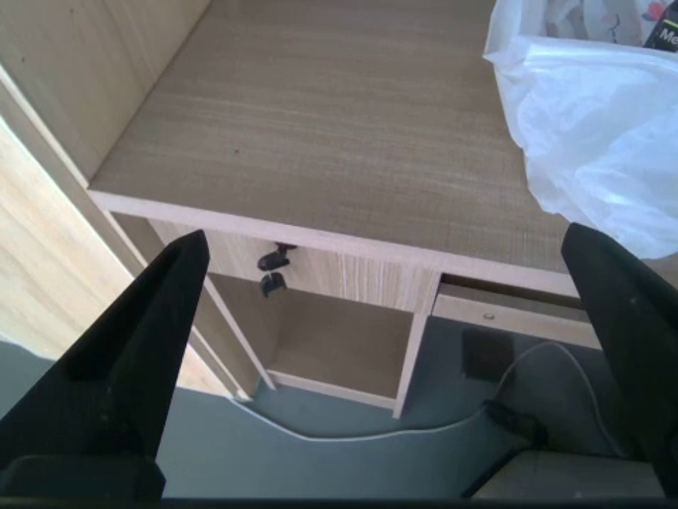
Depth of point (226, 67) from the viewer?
46.9 cm

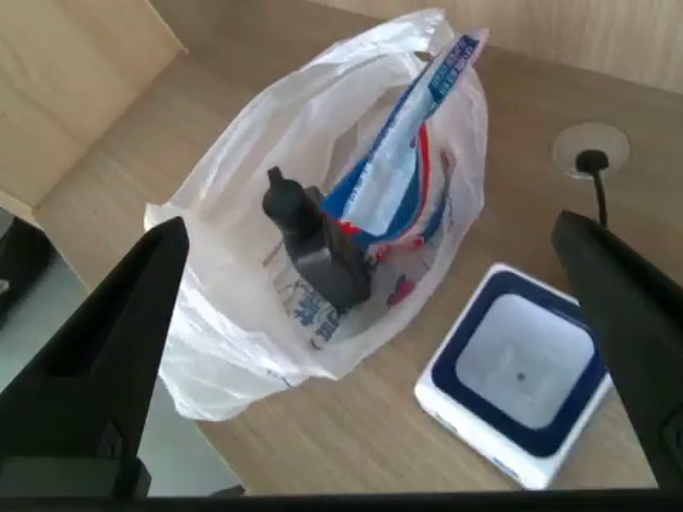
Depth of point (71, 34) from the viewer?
57.8 cm

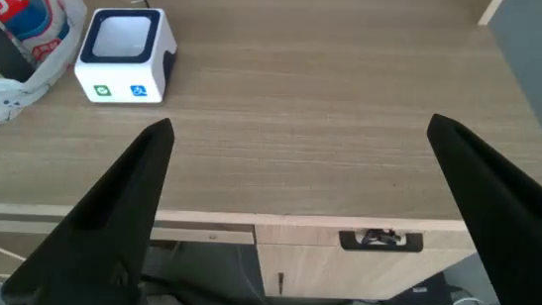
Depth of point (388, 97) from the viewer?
44.7 cm

